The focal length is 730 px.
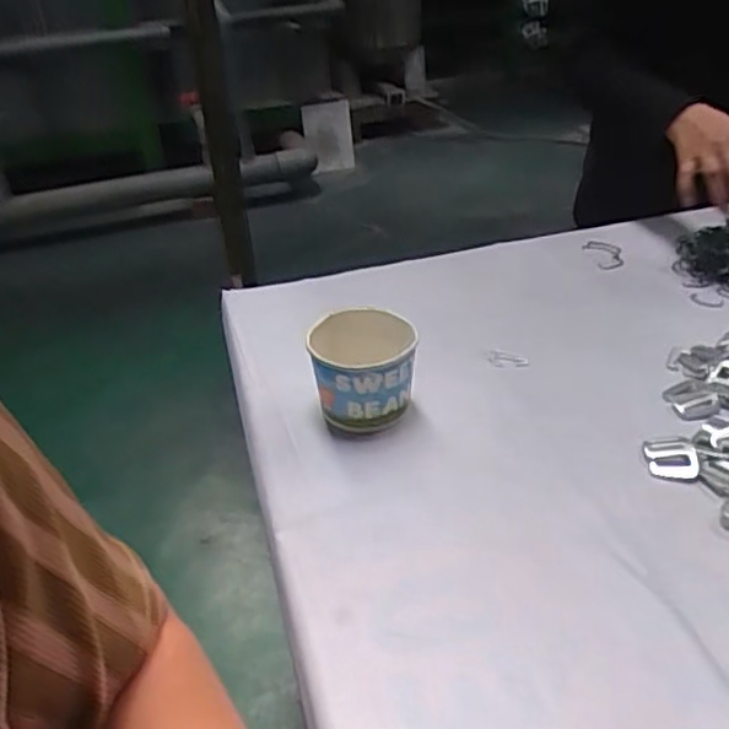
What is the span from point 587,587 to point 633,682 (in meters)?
0.070

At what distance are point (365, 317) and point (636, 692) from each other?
0.364 m

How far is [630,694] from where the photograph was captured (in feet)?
1.390

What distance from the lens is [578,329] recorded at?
2.435 feet

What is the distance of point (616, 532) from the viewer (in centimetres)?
52.7

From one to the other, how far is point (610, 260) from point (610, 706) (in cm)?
56.3

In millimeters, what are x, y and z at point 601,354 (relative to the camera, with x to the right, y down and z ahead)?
(228, -10, 704)

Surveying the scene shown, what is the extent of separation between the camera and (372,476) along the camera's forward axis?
61.1 centimetres

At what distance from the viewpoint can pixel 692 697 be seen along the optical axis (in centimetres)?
42.0

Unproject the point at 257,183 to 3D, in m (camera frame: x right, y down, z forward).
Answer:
(-0.422, -0.712, 2.881)

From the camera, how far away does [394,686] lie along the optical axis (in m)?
0.440

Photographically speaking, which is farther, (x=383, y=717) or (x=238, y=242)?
(x=238, y=242)

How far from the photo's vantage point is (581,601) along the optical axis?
1.566 ft

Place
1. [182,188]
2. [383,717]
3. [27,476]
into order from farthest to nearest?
[182,188], [383,717], [27,476]

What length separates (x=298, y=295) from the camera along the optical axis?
2.795 ft

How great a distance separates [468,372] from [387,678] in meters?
0.330

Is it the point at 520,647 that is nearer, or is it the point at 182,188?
the point at 520,647

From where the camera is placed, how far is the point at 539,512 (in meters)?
0.554

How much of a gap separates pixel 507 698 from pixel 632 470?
0.224m

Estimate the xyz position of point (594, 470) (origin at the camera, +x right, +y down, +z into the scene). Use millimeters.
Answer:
(182, 84, 580)

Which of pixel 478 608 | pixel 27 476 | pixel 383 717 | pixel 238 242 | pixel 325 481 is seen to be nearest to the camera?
pixel 27 476

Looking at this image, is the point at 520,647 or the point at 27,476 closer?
the point at 27,476

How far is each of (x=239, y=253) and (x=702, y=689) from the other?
4.550 feet
